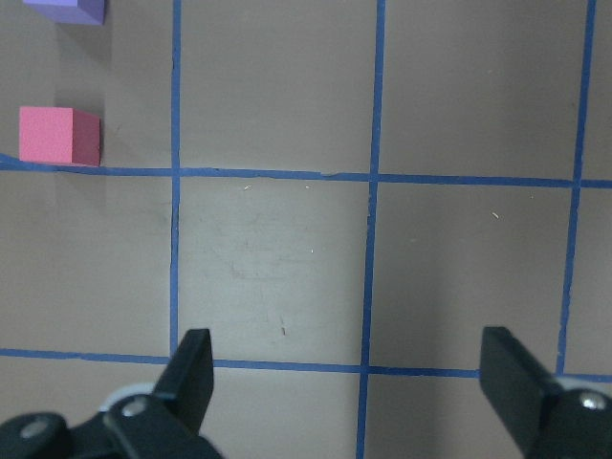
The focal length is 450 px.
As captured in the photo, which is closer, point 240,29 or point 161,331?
point 240,29

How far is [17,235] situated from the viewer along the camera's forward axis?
0.55 meters

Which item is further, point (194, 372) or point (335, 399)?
point (335, 399)

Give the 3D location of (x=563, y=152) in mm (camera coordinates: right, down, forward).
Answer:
(294, -89, 526)

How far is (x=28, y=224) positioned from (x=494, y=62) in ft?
1.95

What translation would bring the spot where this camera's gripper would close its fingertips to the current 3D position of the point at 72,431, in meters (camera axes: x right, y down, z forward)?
(-0.065, 0.007, -0.060)

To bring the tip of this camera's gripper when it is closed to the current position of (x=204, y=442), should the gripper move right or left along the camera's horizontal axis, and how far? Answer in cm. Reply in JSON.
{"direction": "left", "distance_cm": 3.1}

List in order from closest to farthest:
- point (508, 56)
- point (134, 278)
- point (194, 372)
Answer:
point (194, 372)
point (508, 56)
point (134, 278)

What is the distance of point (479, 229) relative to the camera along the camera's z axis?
0.54 meters

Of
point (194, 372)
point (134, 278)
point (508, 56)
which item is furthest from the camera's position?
point (134, 278)

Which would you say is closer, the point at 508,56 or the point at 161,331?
the point at 508,56

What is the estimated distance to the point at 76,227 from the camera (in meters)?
0.55

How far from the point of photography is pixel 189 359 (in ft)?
0.40

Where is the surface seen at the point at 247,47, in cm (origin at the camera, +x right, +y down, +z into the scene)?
(-7.9, -21.2, 52.5)

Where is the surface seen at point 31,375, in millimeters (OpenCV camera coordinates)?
(-362, 189, 569)

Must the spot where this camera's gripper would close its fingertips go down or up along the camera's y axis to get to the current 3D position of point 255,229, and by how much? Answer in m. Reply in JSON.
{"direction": "up", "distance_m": 0.037}

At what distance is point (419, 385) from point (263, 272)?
24.0 cm

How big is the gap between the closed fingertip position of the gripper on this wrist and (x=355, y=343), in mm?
410

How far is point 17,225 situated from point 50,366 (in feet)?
0.60

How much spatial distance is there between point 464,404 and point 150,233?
442 mm

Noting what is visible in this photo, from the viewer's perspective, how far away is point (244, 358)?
0.56 metres

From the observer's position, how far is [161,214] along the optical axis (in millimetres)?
546

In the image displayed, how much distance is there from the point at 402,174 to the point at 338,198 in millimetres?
80

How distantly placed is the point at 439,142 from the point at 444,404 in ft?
1.06

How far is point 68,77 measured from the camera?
53.5cm

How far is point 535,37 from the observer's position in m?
0.52

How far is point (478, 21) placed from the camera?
51.5 centimetres
